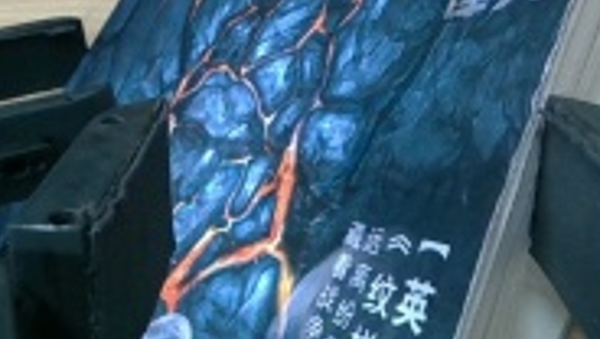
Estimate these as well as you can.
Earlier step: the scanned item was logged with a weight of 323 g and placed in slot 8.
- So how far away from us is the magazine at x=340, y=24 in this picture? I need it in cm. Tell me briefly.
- The magazine at x=340, y=24 lies at roughly 16.3 cm from the camera.
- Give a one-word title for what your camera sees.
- Book
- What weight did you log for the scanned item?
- 323 g
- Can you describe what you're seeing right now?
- I see a dark blue book or booklet cover with glowing orange cracks and white Chinese characters, with black gripper parts on both sides.
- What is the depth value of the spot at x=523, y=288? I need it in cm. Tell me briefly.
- The range from the camera to the spot at x=523, y=288 is 9.5 cm.
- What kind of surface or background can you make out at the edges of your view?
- A pale, light-toned surface shows at the edges, though it is too blurry to say exactly what it is.
